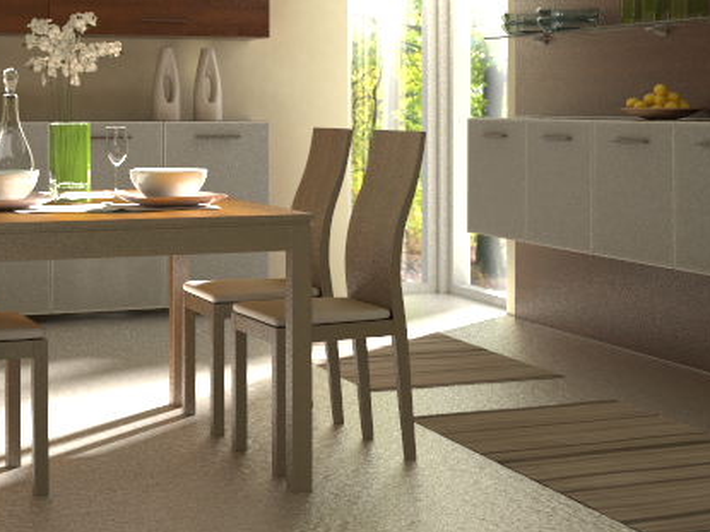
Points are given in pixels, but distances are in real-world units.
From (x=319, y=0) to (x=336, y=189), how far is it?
136 inches

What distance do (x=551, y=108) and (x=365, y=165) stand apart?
1650 mm

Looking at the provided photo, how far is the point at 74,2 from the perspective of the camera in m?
7.59

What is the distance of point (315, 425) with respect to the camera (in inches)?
207

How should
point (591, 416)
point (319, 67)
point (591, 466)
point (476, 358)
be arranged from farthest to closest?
point (319, 67) → point (476, 358) → point (591, 416) → point (591, 466)

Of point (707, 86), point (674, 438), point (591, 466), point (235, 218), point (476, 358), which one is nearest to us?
point (235, 218)

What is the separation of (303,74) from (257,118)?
0.37 meters

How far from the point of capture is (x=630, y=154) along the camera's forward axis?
607 centimetres

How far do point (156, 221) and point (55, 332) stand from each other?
3.44m

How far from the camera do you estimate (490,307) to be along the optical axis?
831 centimetres

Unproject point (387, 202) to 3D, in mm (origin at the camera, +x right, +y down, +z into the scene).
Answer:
(102, -200, 4757)

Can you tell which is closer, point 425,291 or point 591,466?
point 591,466

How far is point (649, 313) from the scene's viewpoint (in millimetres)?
6635

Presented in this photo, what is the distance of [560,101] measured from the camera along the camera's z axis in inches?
287

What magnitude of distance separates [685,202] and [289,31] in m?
3.28

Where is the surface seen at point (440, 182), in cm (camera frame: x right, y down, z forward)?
(50, -49, 886)

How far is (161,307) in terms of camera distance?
312 inches

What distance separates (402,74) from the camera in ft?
28.8

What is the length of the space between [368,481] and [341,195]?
4.23 meters

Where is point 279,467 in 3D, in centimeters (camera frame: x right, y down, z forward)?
(-22, 59, 455)

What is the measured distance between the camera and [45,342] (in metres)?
4.31

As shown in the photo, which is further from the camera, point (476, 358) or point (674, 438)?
point (476, 358)

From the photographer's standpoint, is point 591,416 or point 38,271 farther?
point 38,271
